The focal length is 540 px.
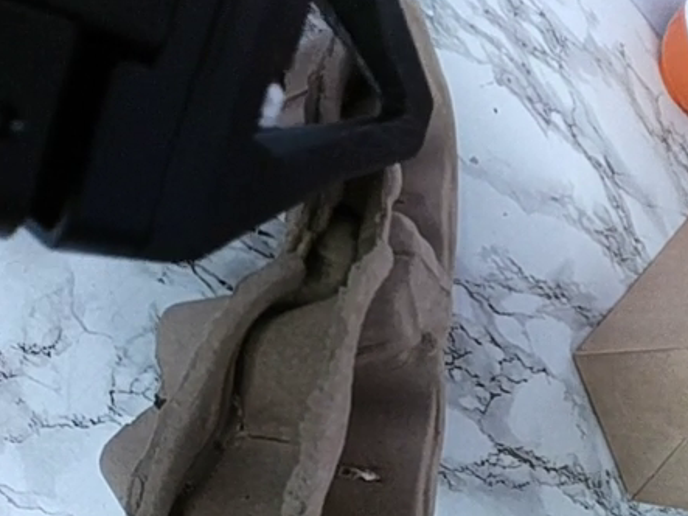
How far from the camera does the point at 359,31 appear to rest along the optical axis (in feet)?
0.295

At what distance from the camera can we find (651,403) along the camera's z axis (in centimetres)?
25.1

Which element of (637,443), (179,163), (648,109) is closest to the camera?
(179,163)

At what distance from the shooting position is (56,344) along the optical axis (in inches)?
7.44

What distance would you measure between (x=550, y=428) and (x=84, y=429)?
0.789ft

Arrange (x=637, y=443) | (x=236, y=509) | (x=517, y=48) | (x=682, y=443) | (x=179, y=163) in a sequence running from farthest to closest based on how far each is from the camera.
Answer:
(x=517, y=48)
(x=637, y=443)
(x=682, y=443)
(x=236, y=509)
(x=179, y=163)

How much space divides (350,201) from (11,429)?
0.160 m

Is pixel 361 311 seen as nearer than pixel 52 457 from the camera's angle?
Yes

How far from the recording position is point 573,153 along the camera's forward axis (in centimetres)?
32.2

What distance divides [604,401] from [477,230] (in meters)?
0.127

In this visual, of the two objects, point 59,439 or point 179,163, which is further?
point 59,439

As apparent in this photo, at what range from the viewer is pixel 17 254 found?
18.8cm

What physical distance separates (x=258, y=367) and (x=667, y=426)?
24.6 cm

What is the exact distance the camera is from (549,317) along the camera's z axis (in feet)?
0.949

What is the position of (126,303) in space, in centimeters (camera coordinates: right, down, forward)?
(-8.7, 1.8, 20.3)

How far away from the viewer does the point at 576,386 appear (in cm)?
29.1

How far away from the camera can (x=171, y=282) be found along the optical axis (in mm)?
212

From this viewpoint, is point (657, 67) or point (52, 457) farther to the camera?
point (657, 67)

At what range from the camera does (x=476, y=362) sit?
0.865 feet

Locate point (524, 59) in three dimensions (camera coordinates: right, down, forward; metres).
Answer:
(0.118, -0.128, 0.319)

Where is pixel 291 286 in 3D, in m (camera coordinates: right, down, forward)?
(-0.012, 0.007, 0.124)

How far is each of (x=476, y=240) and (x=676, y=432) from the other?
0.508 feet
